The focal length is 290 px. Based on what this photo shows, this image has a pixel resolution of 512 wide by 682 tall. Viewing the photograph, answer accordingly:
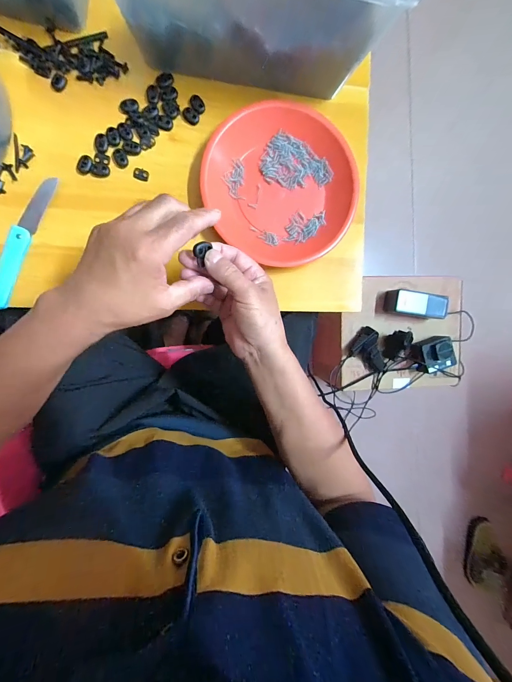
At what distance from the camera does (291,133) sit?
0.373 meters

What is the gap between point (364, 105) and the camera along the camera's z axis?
15.28 inches

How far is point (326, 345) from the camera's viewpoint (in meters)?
0.748

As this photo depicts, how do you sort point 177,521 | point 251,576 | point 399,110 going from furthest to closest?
point 399,110, point 177,521, point 251,576

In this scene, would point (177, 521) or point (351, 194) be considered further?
point (351, 194)

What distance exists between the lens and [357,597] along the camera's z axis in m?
0.209

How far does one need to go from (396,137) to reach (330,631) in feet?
4.120

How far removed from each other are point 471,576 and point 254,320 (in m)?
1.375

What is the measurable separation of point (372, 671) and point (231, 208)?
432 millimetres

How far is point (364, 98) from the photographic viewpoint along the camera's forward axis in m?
0.389

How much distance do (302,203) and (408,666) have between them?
1.433 feet

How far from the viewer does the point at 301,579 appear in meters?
0.212

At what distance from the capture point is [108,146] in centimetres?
35.3

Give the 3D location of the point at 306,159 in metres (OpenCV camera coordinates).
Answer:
(0.067, -0.240, 0.379)

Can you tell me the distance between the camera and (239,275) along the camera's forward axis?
286 mm

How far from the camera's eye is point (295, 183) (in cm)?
38.1

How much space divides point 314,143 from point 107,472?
468 millimetres

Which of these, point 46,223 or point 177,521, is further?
point 46,223

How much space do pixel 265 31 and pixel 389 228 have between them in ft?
2.948

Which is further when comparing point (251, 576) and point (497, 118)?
point (497, 118)

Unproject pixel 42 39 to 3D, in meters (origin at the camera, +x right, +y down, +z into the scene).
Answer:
(-0.253, -0.357, 0.341)

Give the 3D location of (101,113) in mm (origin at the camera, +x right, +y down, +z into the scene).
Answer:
(-188, -277, 350)

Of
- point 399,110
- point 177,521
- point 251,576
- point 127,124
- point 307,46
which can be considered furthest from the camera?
point 399,110
